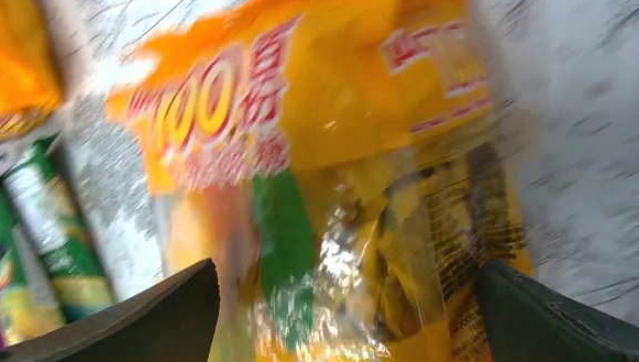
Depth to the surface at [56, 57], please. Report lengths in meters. 0.341 meters
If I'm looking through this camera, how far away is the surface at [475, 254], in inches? 5.2 inches
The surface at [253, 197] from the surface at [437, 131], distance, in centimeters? 5.2 centimeters
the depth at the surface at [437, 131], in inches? 4.8 inches
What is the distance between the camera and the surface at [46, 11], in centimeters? 33.9 centimeters
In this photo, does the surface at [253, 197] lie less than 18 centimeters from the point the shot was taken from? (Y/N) Y
